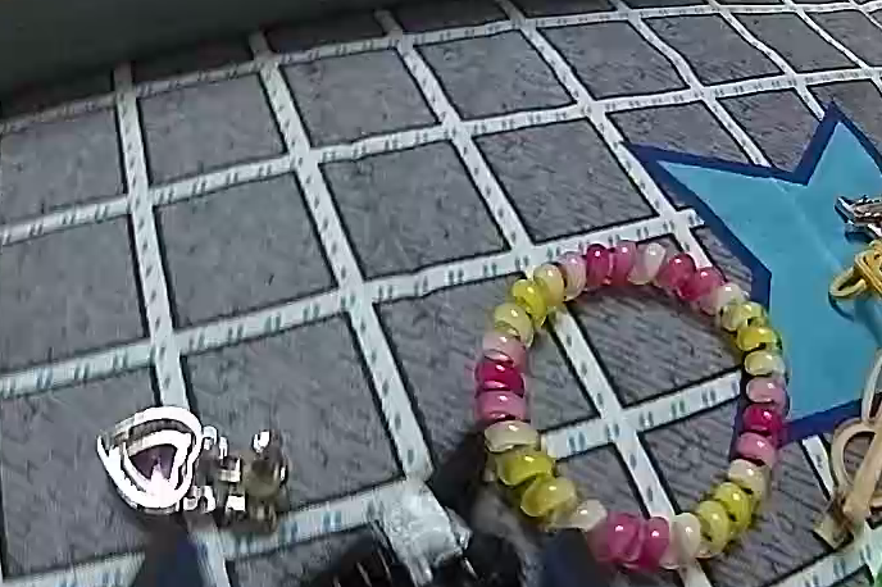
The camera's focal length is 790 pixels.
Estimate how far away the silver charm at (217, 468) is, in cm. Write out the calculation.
Physical span ~ 3.4 cm
Opposite edges: (97, 451), (286, 478)
Apparent span = sqrt((286 - 97)**2 + (478 - 451)**2) = 191 px
Distance = focal length * physical span / apparent span = 790 * 3.4 / 191 = 14.1 cm
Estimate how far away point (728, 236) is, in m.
0.174
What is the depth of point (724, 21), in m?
0.233
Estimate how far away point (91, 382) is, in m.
0.147
